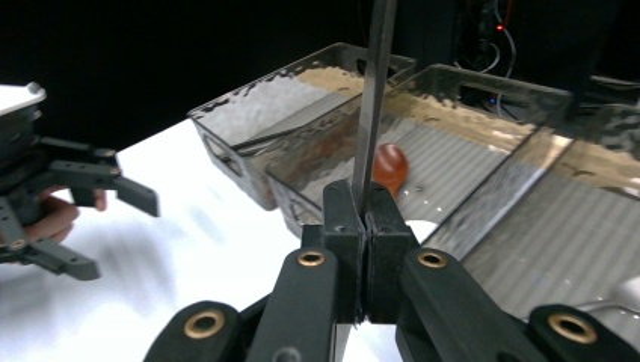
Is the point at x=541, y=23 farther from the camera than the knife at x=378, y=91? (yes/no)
Yes
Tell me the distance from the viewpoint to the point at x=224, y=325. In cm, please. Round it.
5 cm
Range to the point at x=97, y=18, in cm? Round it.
67 cm
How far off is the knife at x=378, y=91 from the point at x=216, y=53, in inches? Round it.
37 in
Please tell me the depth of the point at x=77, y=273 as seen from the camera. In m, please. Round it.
0.22 m
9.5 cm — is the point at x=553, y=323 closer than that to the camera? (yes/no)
Yes
